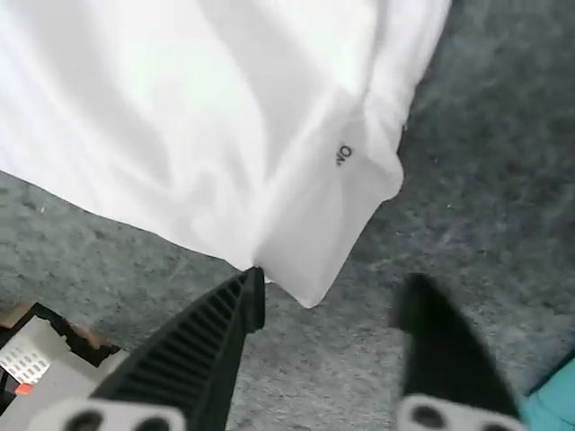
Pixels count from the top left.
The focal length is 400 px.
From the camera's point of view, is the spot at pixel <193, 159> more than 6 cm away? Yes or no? yes
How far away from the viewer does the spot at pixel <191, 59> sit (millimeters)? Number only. 123
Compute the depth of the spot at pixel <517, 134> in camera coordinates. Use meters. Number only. 0.115
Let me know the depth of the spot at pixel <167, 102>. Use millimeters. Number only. 134
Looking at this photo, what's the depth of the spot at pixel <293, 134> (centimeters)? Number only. 11.8
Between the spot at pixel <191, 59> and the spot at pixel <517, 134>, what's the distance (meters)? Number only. 0.097
